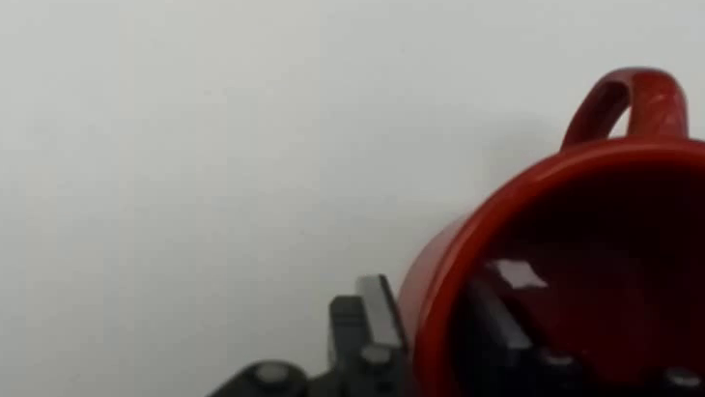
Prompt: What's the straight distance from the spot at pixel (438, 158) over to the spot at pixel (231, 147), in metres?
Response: About 0.066 metres, straight-line.

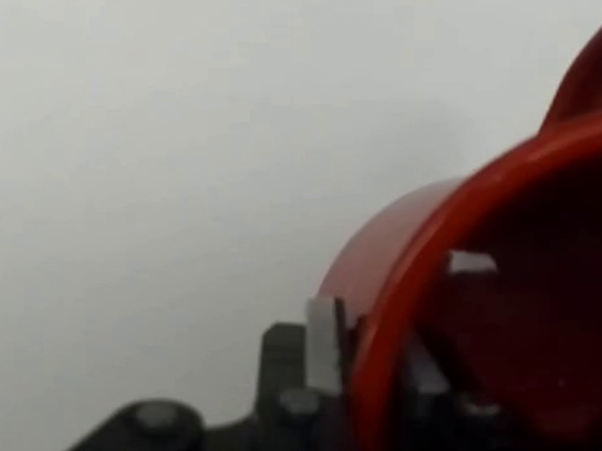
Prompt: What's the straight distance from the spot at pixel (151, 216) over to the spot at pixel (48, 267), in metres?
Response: About 0.032 metres, straight-line.

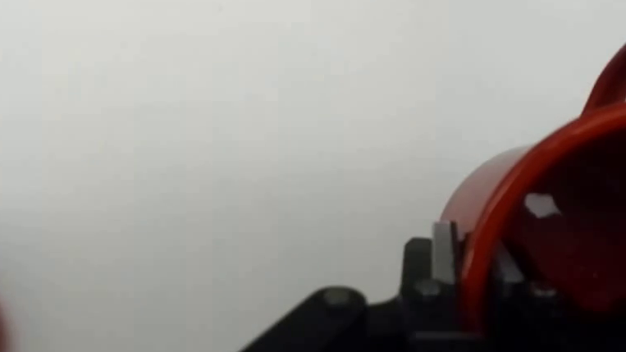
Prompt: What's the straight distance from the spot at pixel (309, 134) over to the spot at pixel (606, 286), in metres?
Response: About 0.176 metres, straight-line.

